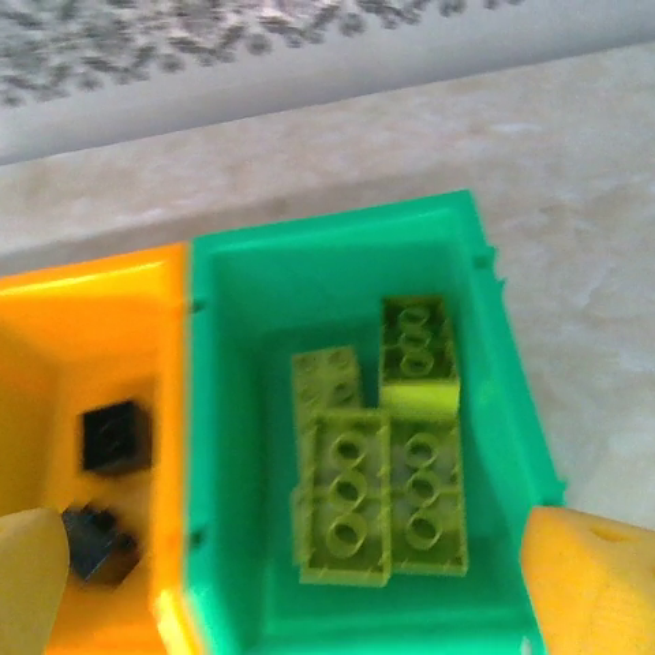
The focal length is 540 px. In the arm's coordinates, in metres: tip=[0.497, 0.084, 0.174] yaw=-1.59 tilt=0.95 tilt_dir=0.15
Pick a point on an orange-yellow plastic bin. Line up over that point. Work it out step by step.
Orange-yellow plastic bin: pixel (41, 347)
Going straight down, the gripper lands at: (366, 574)
Offset right in the image ≈ -0.165 m
Offset up in the image ≈ 0.113 m
Image right, in the arm's axes = (cos(yaw), sin(yaw)) = (cos(-1.59), sin(-1.59)) = (-0.019, -1.000)
Image up, in the arm's axes = (-sin(yaw), cos(yaw)) = (1.000, -0.019)
Move = offset right × image right + offset up × image up = -0.165 × (-0.019, -1.000) + 0.113 × (1.000, -0.019) = (0.116, 0.163) m
Goal = tip + move = (0.497, 0.084) + (0.116, 0.163) = (0.613, 0.247) m
Length of the move = √(0.116² + 0.163²) = 0.200 m
Lined up already (within 0.02 m)? 0.200 ≥ 0.02, so no
